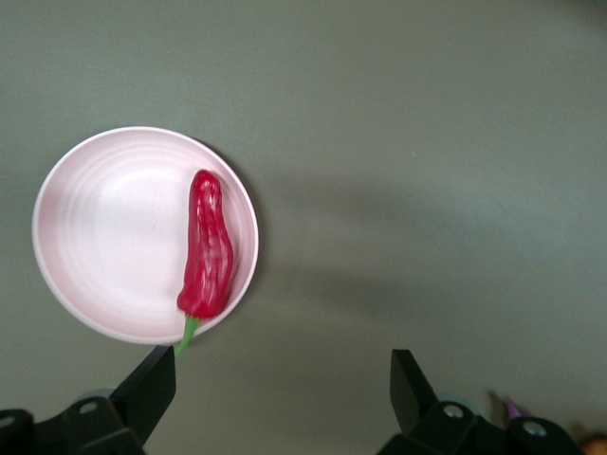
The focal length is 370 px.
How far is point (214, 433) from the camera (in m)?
0.395
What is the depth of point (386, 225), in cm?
37.0
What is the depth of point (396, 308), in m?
0.385
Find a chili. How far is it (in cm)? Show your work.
Position in the image: (207, 246)
Opposite edges: (186, 262), (232, 267)
Size in the image = sqrt((232 - 186)**2 + (267 - 262)**2) = 46 px
Physical size ~ 4.1 cm
Distance from the camera = focal length * physical size / size in the image = 370 * 4.1 / 46 = 33.0 cm
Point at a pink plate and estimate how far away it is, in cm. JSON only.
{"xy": [96, 238], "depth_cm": 34.8}
